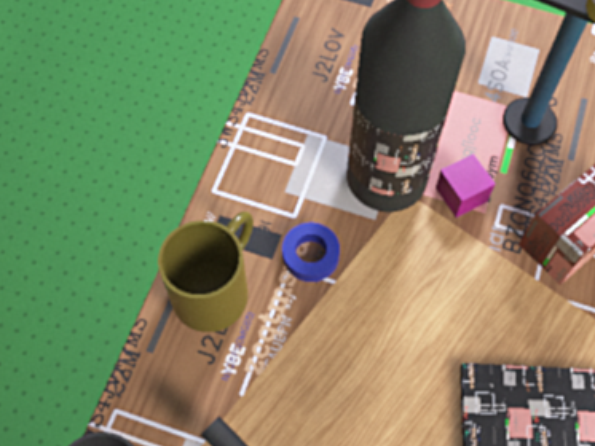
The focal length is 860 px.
Note to self: check how much farther pixel (47, 215) is from the camera than pixel (559, 46). Use centimetres. Tell me briefly. -> 98.1 centimeters behind.
Note to self: check how much farther pixel (61, 378) is from the camera than pixel (117, 421). Use centimetres. Tell me briefly. -> 83.7 centimeters behind.
What depth would a depth sensor at the camera report for the cube at (464, 185)? Use centimetres. Tell me briefly. -> Close to 87.0 centimeters.
Quick one: depth of the mug at (204, 271)? Use centimetres. Answer in a sentence. -> That's 86.9 centimeters.
Between the cube at (464, 185) and the mug at (204, 271), how far is it? Use centimetres. Tell me briefly. -> About 27.7 centimeters, straight-line.
How far apart, point to point, are pixel (557, 411) and pixel (559, 46)? Use centimetres. Tell me briefly. -> Close to 34.4 centimeters.
From this vantage point, how far off is pixel (551, 23)? Use centimetres. Answer in a sentence. -> It's 101.0 centimeters away.
Let me know the depth of pixel (557, 411). Use centimetres. Tell me briefly. -> Maybe 79.6 centimeters.
